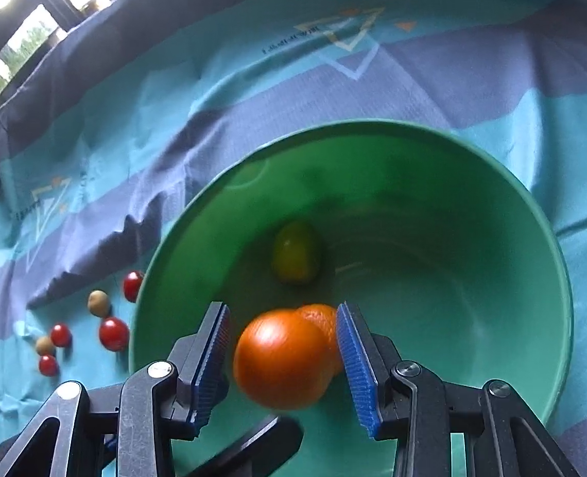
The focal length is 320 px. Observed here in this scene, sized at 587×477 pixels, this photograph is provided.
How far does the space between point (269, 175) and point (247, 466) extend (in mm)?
159

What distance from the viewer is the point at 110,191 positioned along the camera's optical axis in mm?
387

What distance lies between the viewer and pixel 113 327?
0.24m

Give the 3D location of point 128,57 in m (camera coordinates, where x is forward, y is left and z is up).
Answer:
(0.436, 0.287, 0.316)

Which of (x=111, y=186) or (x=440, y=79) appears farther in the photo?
(x=111, y=186)

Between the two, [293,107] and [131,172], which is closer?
[293,107]

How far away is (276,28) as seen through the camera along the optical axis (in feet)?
1.35

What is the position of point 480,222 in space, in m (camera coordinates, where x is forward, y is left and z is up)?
(0.142, -0.095, 0.008)

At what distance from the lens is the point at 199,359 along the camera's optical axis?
8.3 cm

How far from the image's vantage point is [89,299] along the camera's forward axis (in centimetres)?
27.2

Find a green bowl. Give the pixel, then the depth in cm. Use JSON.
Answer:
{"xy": [538, 235], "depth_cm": 9.6}

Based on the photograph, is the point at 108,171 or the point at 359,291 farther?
the point at 108,171

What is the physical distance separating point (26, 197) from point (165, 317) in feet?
1.97

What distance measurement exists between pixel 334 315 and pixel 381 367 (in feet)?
0.28

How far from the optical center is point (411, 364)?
0.08 metres

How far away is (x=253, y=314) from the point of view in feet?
0.69

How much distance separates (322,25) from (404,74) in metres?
0.19

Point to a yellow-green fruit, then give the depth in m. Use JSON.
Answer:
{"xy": [297, 258], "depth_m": 0.197}

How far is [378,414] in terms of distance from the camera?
7.0 centimetres
